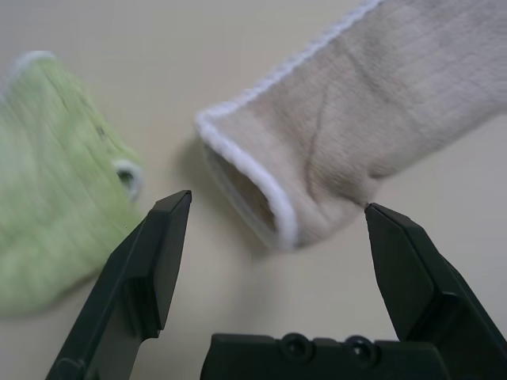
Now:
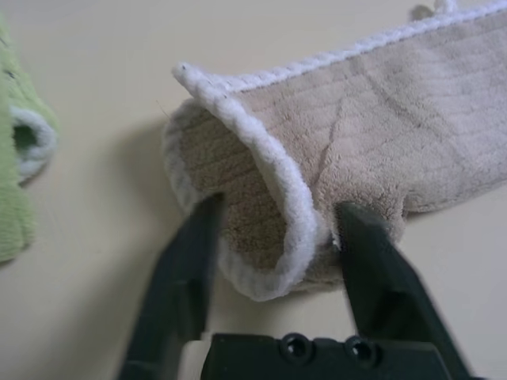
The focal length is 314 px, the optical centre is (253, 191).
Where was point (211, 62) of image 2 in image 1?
[224, 74]
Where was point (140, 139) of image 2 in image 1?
[190, 152]
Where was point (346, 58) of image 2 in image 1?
[329, 43]
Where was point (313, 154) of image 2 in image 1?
[305, 142]
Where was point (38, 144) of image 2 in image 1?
[133, 177]
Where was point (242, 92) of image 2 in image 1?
[247, 103]
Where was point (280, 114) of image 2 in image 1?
[279, 112]
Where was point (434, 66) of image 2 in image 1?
[413, 23]
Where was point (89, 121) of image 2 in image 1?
[155, 146]
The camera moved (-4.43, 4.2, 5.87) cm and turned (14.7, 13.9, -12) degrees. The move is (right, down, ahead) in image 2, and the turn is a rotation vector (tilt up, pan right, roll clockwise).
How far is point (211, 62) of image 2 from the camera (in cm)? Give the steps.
Match in image 1: (224, 74)
Lens distortion: small
Corrected for the turn = (224, 74) rotated by (-14.7, -13.9, 12) degrees = (165, 145)
Shift in y = 145 - 62 = 83 px
Pixels from centre = 145 - 191 = -46 px
Depth = (focal length * move down - pixels from centre * move ahead) / shift = (314 * 4.2 - (-46) * 5.87) / 83 = (1318.8 - (-270.02)) / 83 = 1588.82 / 83 = 19.1 cm
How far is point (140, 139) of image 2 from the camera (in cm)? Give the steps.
Match in image 1: (190, 152)
Lens distortion: small
Corrected for the turn = (190, 152) rotated by (-14.7, -13.9, 12) degrees = (107, 211)
Shift in y = 211 - 139 = 72 px
Pixels from centre = 211 - 191 = 20 px
Depth = (focal length * move down - pixels from centre * move ahead) / shift = (314 * 4.2 - 20 * 5.87) / 72 = (1318.8 - 117.4) / 72 = 1201.4 / 72 = 16.7 cm
